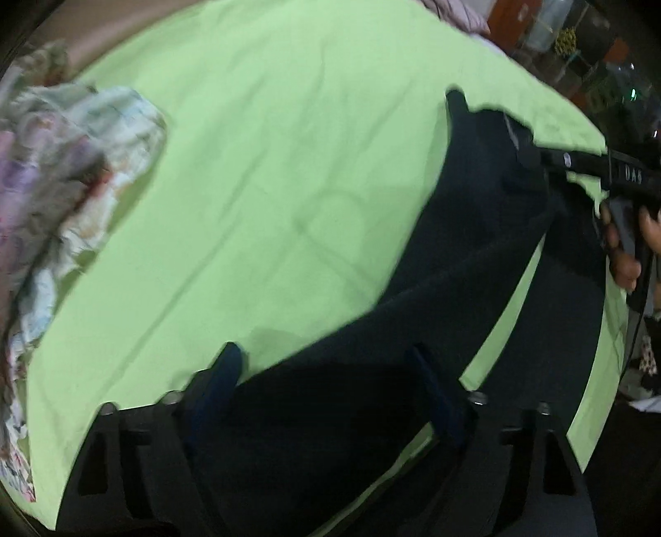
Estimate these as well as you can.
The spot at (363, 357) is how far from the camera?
11.1 cm

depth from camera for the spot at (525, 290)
13.5 cm

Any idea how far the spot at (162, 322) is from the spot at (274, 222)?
7.7 cm

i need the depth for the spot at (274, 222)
12.2 cm

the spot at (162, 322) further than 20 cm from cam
No

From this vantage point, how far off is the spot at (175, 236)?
11.8 cm

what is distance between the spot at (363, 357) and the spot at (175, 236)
11.4 cm

